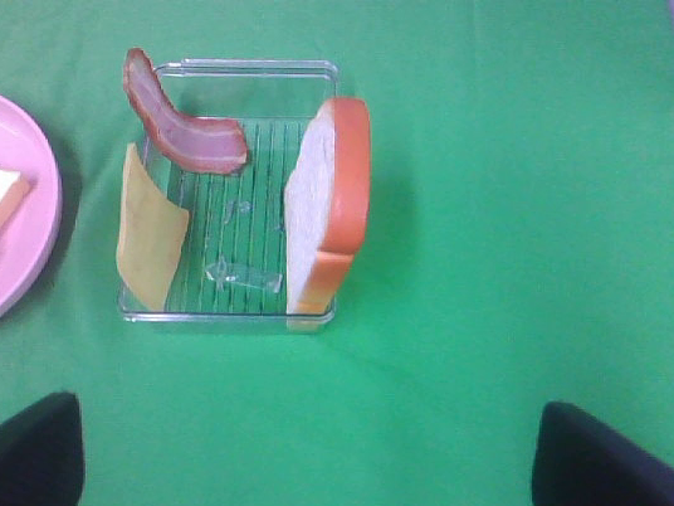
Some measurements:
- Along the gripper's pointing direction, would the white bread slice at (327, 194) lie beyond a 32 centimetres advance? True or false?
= False
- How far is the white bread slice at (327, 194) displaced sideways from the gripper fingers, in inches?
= right by 0.4
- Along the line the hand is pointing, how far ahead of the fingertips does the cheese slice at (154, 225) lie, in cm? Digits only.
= 30.4
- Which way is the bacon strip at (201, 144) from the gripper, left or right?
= left
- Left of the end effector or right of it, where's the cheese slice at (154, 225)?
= left
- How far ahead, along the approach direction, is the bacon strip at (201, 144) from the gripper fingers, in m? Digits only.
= 0.377
